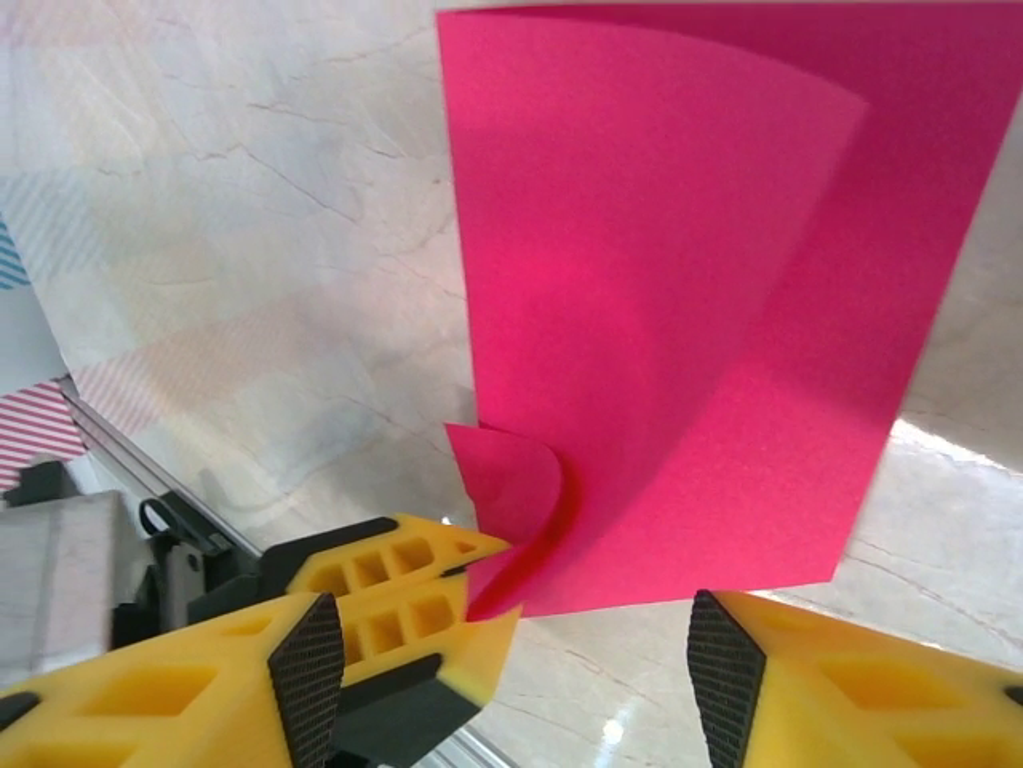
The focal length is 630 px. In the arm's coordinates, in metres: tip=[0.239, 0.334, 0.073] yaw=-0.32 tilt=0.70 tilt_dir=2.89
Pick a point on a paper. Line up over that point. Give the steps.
Paper: at (644, 164)
Spot straight below the gripper: (697, 444)
Error right in the picture ≈ -0.018 m
Error up in the picture ≈ 0.055 m
Picture right, in the arm's axes = (cos(yaw), sin(yaw)) = (cos(-0.32), sin(-0.32)) = (0.949, -0.315)
Picture up, in the arm's axes = (-sin(yaw), cos(yaw)) = (0.315, 0.949)
Move = error right · picture right + error up · picture up = -0.018 · (0.949, -0.315) + 0.055 · (0.315, 0.949) = (0.000, 0.058) m
Goal = tip + move = (0.239, 0.334) + (0.000, 0.058) = (0.239, 0.392) m
Length of the move = √(0.000² + 0.058²) = 0.058 m
Lined up before moving (within 0.02 m)? 0.058 ≥ 0.02, so no
